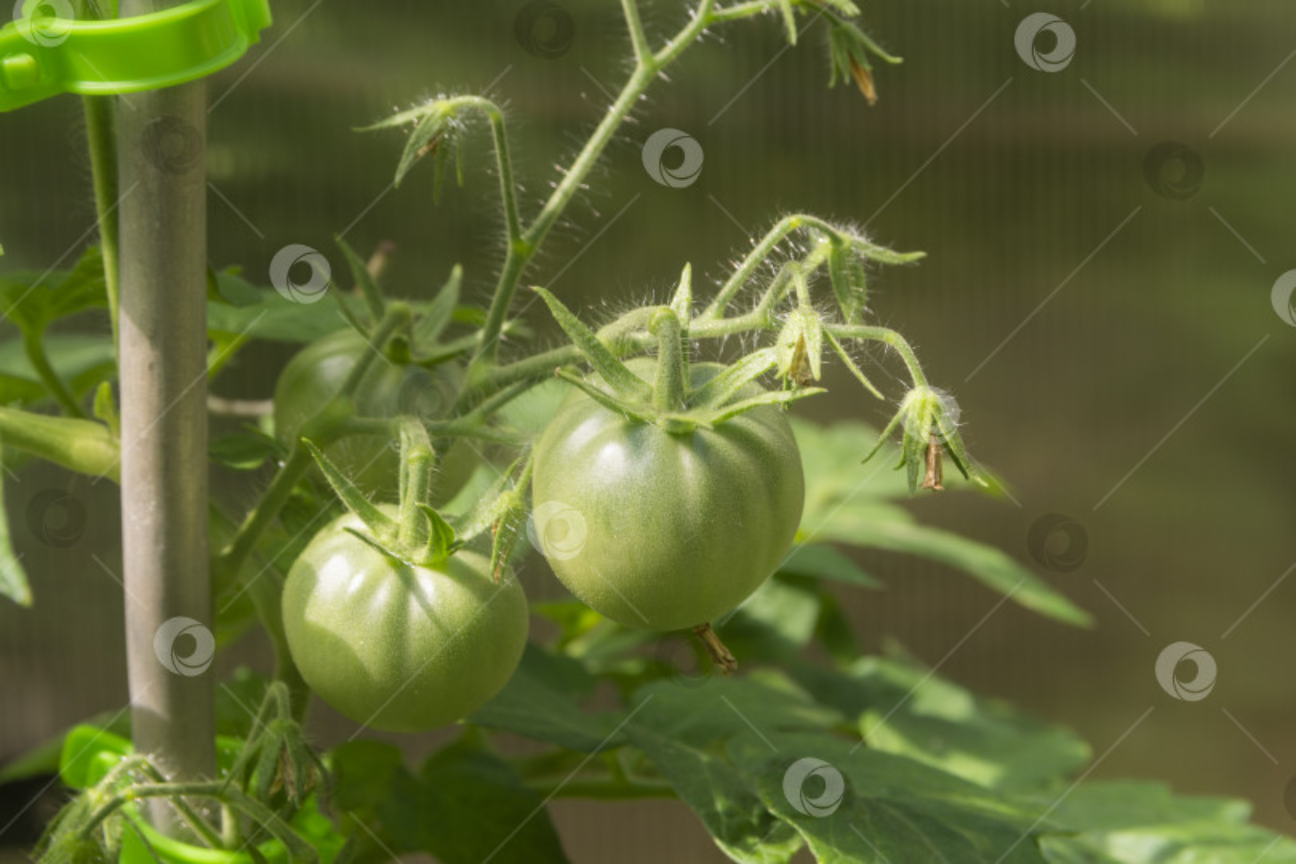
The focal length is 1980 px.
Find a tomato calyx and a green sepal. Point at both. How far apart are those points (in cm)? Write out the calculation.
Tomato calyx: at (669, 372), depth: about 34.9 cm
Green sepal: at (597, 352), depth: about 35.1 cm
Offset in the image plane: about 1.3 cm
Depth offset = 35.1 - 34.9 = 0.2 cm
Distance = sqrt(offset in the image plane^2 + depth offset^2) = sqrt(1.3^2 + 0.2^2) = 1.3 cm
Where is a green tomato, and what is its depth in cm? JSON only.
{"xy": [666, 509], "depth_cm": 34.1}
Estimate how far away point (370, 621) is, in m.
0.372
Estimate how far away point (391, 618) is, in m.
0.372
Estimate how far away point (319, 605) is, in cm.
37.7
